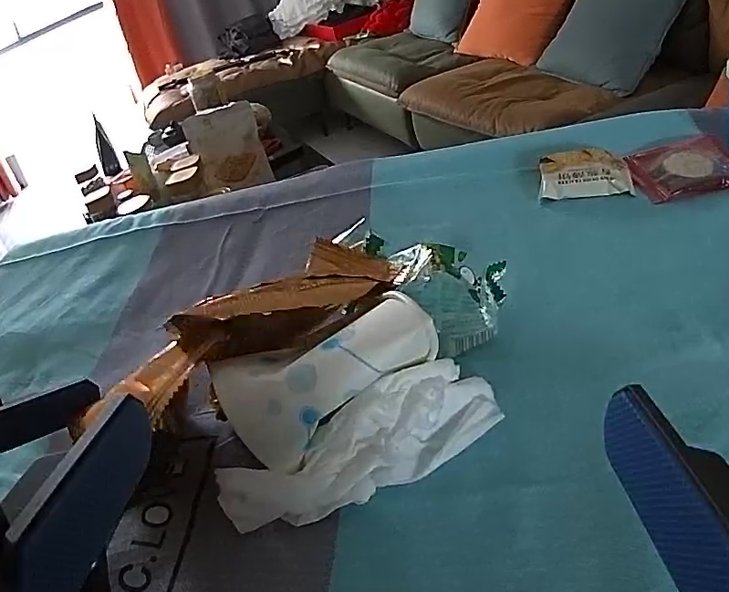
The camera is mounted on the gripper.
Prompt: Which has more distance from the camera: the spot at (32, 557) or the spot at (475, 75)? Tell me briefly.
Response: Looks like the spot at (475, 75).

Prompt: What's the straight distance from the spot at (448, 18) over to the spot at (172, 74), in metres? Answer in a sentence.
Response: It's about 1.8 m.

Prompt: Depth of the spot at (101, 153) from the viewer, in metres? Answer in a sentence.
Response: I'd estimate 1.5 m.

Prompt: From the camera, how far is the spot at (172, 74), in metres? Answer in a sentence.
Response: It's roughly 3.0 m from the lens.

